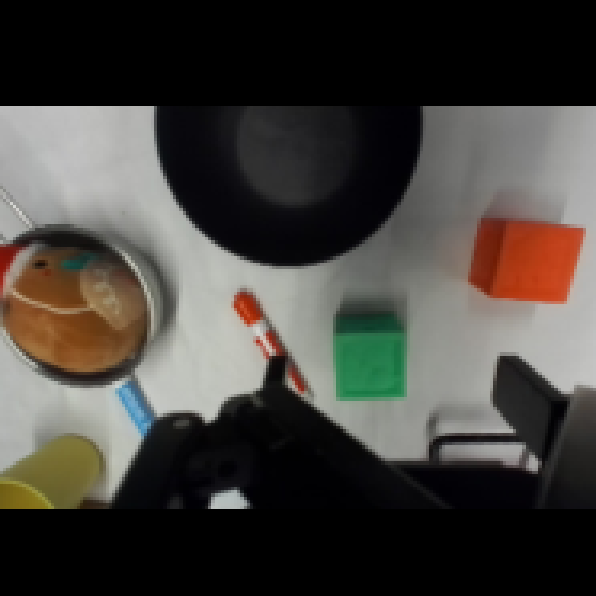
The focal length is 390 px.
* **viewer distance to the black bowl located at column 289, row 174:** 31.8cm
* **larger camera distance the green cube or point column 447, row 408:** Point column 447, row 408
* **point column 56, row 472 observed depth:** 34.7cm
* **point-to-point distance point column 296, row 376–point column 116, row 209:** 21.1cm
